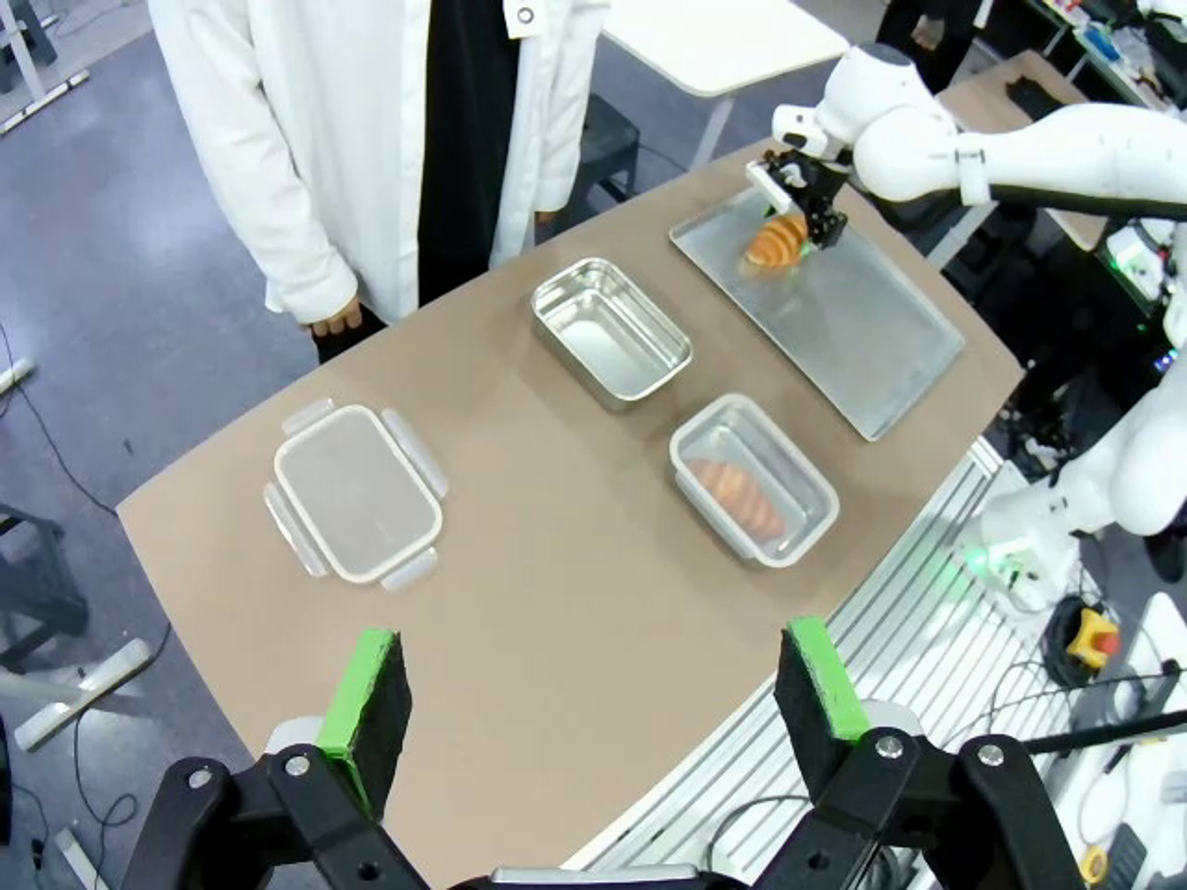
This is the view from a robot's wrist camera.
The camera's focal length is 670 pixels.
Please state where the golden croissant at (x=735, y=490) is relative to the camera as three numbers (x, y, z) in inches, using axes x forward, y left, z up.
(29.4, -6.3, -1.6)
